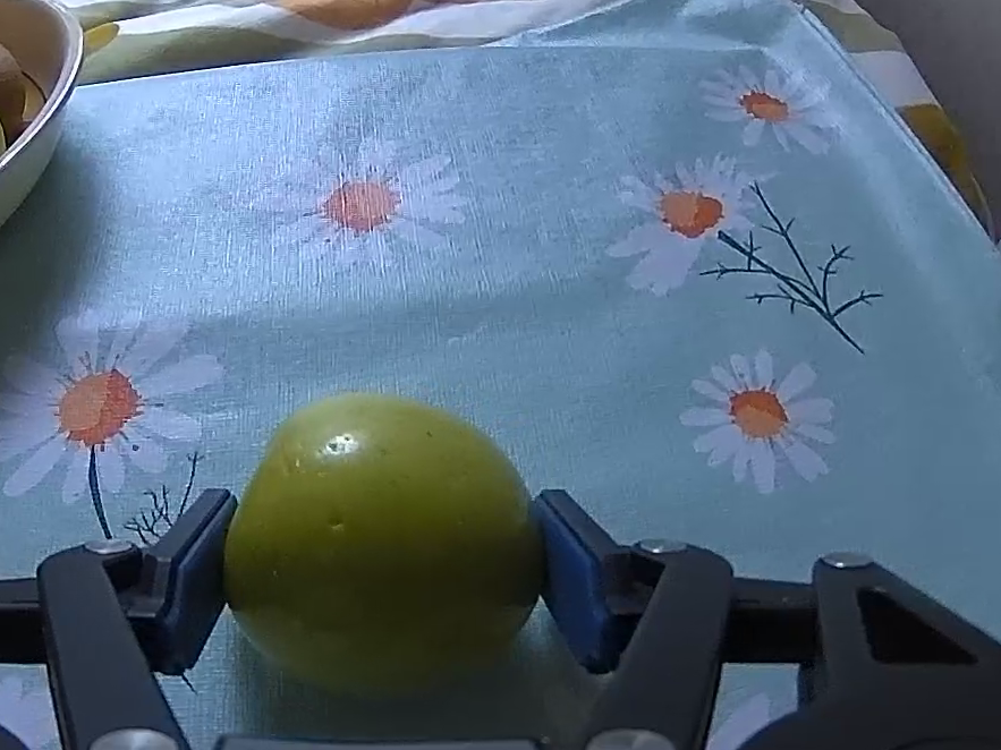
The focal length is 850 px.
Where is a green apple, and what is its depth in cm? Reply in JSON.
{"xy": [382, 540], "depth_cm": 11.3}
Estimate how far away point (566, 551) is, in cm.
11.3
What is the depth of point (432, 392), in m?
0.20
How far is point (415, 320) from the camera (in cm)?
21.9
